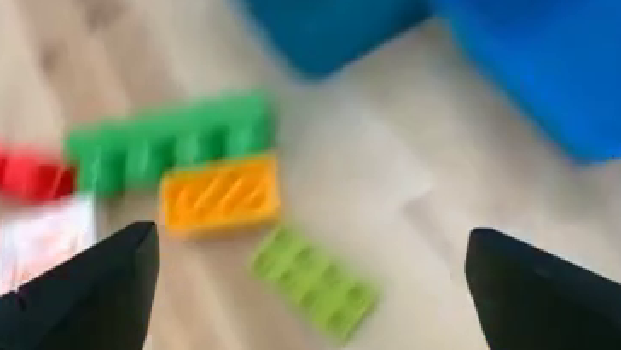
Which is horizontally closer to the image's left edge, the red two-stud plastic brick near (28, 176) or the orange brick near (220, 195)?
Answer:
The red two-stud plastic brick
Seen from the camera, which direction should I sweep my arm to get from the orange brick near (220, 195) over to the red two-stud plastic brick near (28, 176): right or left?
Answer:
Left
